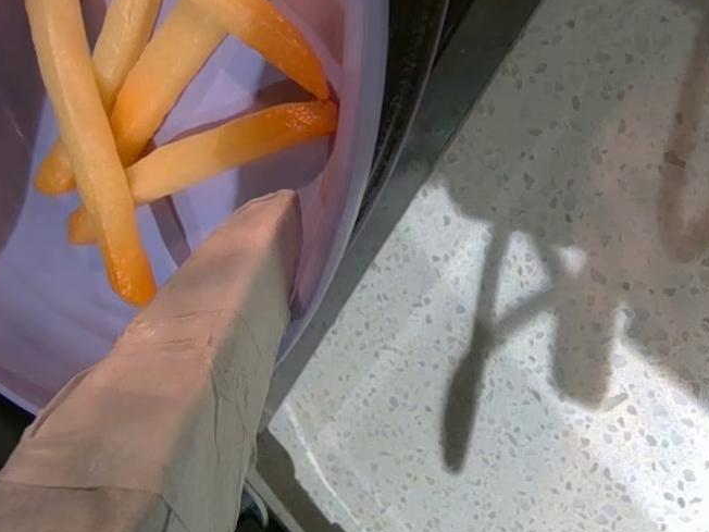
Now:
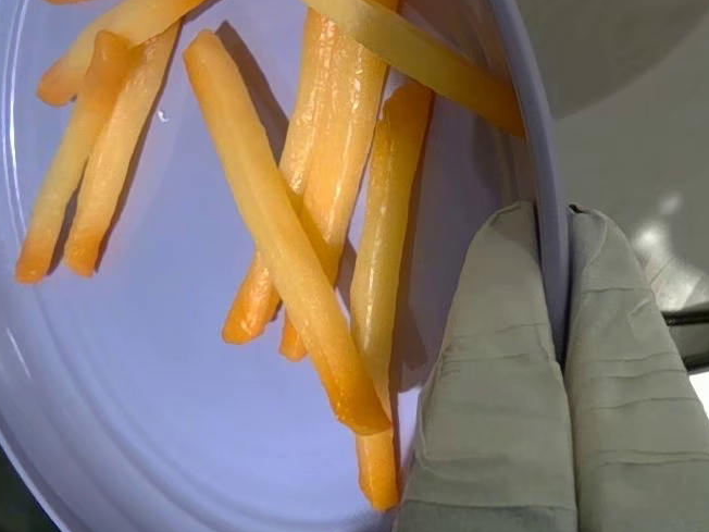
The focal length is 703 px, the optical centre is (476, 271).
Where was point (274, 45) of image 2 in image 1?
out of view
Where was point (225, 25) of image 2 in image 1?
out of view
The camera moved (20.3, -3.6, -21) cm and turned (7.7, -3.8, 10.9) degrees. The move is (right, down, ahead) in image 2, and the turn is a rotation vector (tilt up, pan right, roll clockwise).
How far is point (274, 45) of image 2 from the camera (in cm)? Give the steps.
Match in image 1: out of view, so can't triangulate
Estimated depth ≈ 16.8 cm
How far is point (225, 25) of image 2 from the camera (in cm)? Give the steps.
Match in image 1: out of view, so can't triangulate
Estimated depth ≈ 17.3 cm
